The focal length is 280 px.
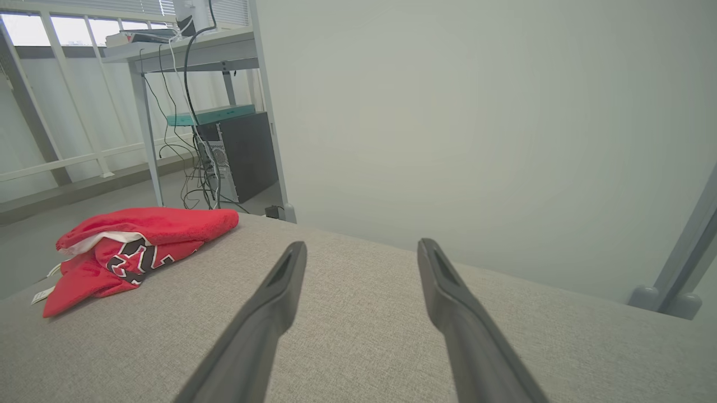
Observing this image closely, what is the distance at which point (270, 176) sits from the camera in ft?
6.08

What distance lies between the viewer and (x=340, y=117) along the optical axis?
2.273 ft

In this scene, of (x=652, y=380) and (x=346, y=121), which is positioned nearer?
(x=652, y=380)

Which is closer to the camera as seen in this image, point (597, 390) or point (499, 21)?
point (597, 390)

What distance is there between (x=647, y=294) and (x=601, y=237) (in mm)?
145

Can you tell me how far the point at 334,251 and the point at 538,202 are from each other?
42.0 cm

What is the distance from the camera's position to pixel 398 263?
0.40 metres

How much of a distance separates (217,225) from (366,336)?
319 mm

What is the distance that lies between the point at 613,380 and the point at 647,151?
0.41 m

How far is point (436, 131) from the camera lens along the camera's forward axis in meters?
0.59

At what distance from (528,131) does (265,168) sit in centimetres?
153.1

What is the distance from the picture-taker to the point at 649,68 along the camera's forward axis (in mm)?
401

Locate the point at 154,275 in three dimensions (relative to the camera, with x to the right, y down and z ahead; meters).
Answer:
(-0.282, 0.107, 0.380)

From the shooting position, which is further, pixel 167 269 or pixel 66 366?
pixel 167 269

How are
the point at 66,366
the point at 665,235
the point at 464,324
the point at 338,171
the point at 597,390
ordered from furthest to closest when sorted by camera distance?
the point at 338,171, the point at 665,235, the point at 66,366, the point at 597,390, the point at 464,324

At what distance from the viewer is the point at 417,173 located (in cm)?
65.0

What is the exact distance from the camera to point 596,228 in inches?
20.31

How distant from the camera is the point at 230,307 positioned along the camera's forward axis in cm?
31.7

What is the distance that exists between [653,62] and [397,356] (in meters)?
0.56

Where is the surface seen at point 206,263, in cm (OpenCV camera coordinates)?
(-22.1, 9.4, 40.4)

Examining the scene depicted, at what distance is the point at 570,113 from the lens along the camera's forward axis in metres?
0.47

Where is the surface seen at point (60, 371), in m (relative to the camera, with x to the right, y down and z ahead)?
(-0.291, 0.169, 0.252)

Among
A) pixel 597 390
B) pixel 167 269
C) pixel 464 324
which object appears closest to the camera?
pixel 464 324
